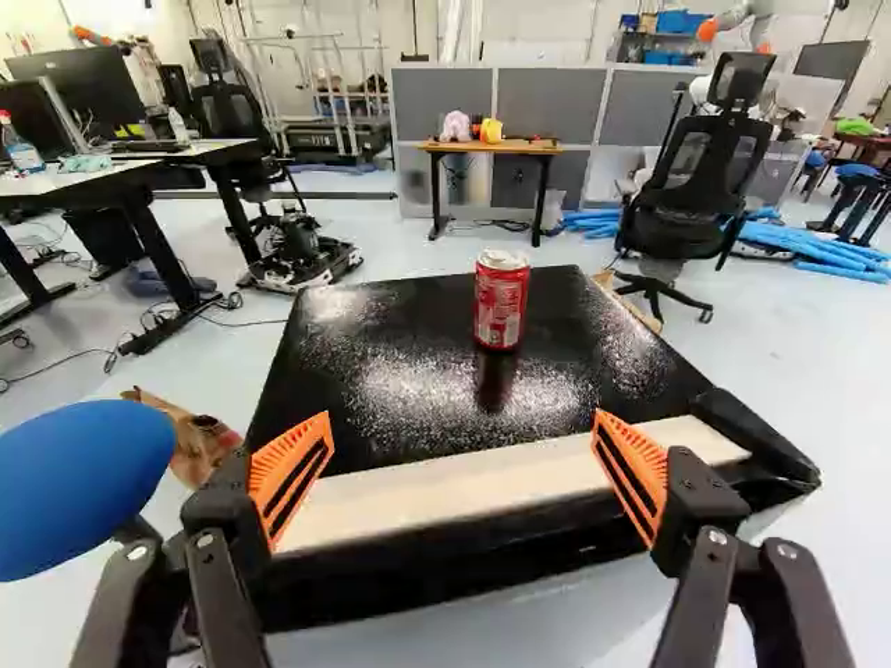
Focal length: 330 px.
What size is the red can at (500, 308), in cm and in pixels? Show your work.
Real size: about 11.0 cm
Opposite edges: (498, 350), (504, 252)
Size in pixels = sqrt((504 - 498)^2 + (350 - 252)^2) = 98 px
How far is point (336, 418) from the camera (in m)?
0.315
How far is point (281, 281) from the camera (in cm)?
199.1
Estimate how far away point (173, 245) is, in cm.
272.3
